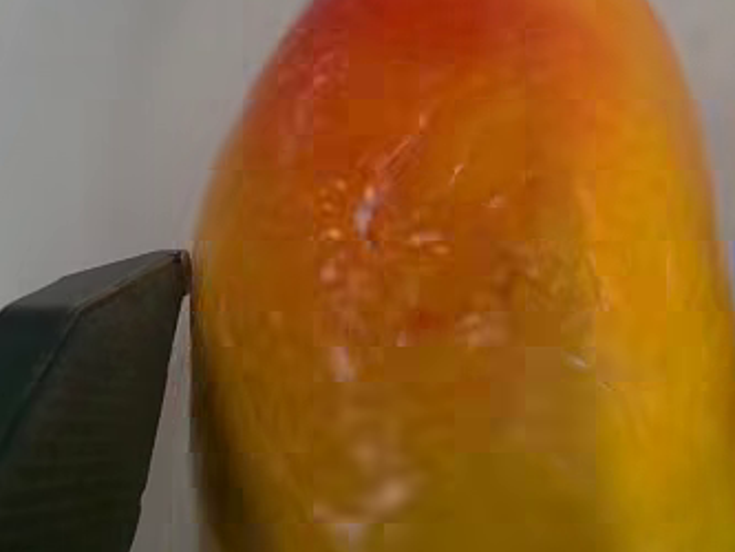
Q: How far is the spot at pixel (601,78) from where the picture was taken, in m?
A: That's 0.079 metres.
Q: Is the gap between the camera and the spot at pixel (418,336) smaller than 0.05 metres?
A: No.
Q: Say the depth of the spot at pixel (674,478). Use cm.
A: It's about 7.0 centimetres away.
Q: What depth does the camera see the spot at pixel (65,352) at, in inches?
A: That's 2.8 inches.
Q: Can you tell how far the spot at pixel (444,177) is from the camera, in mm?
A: It's about 72 millimetres away.
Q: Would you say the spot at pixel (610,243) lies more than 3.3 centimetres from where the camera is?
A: Yes.
